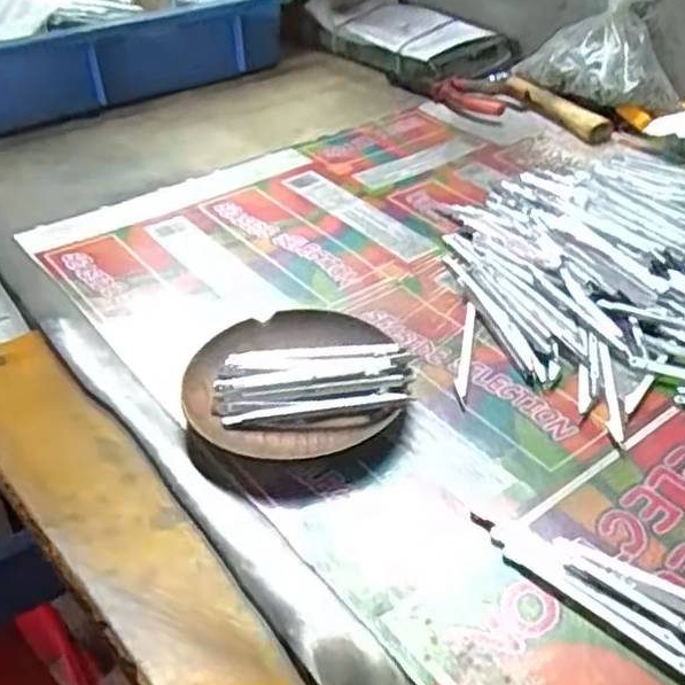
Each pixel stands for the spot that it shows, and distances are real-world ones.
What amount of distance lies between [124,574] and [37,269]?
0.27 meters

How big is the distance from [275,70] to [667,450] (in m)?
0.58

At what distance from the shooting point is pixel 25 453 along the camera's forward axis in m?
0.39

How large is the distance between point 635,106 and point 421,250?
278 millimetres

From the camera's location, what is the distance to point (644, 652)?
0.28m

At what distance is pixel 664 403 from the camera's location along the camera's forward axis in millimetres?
394

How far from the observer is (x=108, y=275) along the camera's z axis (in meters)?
0.51

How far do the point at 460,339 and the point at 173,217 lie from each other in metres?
0.24

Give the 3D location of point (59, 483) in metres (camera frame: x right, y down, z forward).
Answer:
(-0.132, 0.066, 0.373)

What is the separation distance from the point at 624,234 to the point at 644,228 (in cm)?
1.4

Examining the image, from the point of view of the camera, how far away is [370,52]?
2.544 feet

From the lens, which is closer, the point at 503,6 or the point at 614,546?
the point at 614,546

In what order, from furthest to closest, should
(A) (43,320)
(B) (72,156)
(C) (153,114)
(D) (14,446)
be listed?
(C) (153,114)
(B) (72,156)
(A) (43,320)
(D) (14,446)

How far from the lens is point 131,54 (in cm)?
74.3

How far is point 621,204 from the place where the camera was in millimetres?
495

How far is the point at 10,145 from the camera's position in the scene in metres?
0.67

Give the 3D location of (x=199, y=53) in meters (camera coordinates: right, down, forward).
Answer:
(-0.137, -0.280, 0.770)

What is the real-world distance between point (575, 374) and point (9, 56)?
54.8cm

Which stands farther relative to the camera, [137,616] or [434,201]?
[434,201]

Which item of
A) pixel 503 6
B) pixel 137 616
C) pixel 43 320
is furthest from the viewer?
pixel 503 6

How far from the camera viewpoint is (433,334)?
0.45 metres

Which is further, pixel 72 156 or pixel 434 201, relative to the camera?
pixel 72 156

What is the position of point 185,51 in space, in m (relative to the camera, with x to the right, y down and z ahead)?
(-0.148, -0.278, 0.760)
